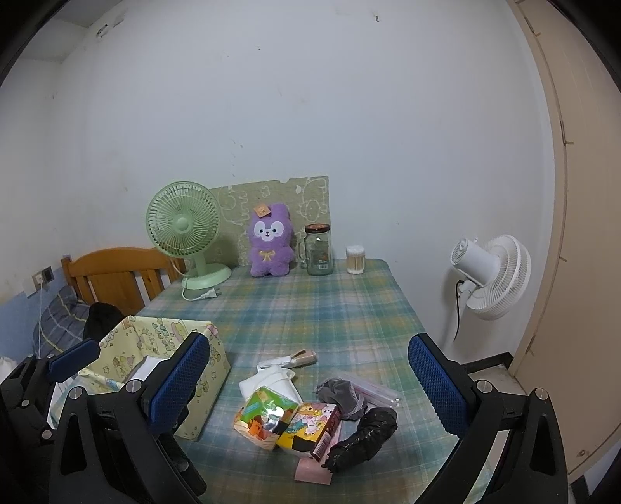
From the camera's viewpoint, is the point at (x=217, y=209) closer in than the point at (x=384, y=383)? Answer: nope
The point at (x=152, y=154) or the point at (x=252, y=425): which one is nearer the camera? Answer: the point at (x=252, y=425)
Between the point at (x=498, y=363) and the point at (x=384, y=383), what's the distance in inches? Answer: ~50.5 inches
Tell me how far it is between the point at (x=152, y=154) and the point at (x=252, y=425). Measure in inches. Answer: ~36.0 inches
